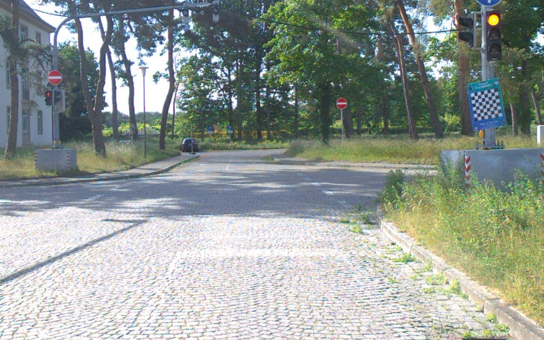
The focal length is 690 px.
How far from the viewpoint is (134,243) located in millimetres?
10275

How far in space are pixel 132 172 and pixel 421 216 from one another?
22905mm

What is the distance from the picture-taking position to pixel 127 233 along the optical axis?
446 inches

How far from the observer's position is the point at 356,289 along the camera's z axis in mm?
7076

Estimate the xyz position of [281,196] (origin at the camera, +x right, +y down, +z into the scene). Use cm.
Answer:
(23, 62, 1717)

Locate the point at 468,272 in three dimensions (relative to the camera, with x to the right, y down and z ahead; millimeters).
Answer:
(2121, 1047, 7547)

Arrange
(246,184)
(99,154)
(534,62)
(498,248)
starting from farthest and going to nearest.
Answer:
(534,62), (99,154), (246,184), (498,248)

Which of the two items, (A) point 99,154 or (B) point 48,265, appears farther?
(A) point 99,154

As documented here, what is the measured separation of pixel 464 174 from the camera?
1228cm

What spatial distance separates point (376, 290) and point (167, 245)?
378 centimetres

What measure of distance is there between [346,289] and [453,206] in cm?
308

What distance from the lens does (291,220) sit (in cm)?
1240

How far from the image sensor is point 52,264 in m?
9.00

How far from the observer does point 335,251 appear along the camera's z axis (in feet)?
30.6

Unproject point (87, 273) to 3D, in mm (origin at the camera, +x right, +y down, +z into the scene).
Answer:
(-2131, 1139, 8010)

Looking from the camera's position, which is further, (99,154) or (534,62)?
(534,62)

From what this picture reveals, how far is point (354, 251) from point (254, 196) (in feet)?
26.5

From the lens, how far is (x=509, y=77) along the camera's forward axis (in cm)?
4194

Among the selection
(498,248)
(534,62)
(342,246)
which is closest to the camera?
(498,248)

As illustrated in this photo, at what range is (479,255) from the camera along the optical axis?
7.66 metres

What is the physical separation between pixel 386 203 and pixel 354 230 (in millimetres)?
1836

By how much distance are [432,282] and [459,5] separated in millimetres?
30720

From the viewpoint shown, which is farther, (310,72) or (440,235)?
(310,72)
